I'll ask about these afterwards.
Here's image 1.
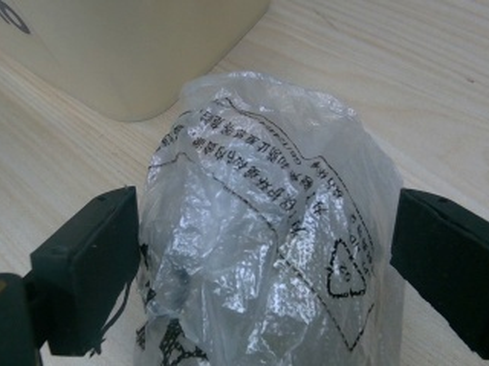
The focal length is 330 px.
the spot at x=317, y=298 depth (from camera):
3 inches.
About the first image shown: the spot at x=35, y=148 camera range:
7 inches.
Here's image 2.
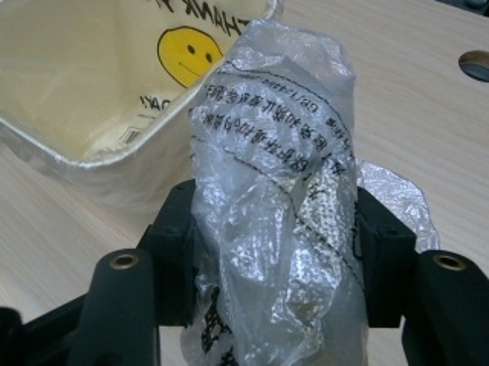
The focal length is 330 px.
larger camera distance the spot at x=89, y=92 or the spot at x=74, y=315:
The spot at x=89, y=92.
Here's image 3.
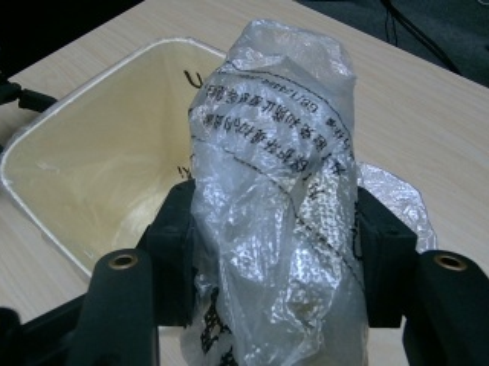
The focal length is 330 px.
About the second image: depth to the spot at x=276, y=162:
3 inches.
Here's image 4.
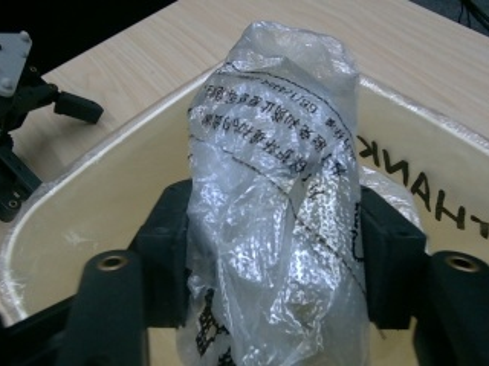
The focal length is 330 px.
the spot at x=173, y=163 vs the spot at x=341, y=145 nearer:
The spot at x=341, y=145.
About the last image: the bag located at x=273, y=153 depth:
3 inches.
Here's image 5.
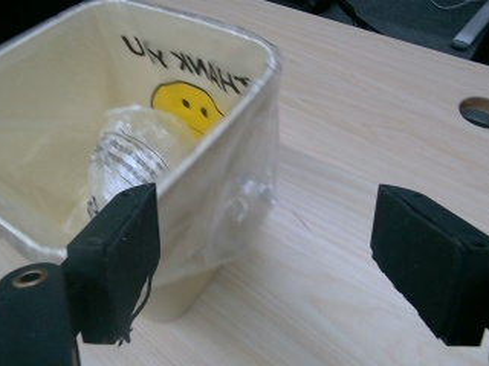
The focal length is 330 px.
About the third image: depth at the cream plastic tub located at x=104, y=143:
10 inches.
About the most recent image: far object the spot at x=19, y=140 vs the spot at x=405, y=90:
The spot at x=405, y=90.
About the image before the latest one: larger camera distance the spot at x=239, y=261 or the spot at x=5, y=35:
The spot at x=5, y=35.
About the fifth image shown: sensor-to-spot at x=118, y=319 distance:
3 inches.
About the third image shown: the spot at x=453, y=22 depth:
63 inches.
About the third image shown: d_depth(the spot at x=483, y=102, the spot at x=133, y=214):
3 inches.
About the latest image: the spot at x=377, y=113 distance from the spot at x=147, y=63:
10 inches.
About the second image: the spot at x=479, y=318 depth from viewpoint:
2 inches.
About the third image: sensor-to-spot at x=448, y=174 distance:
14 inches.
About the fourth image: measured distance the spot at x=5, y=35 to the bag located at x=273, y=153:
9 inches.
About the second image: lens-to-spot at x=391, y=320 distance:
3 inches.
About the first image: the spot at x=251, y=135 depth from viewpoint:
4 inches.
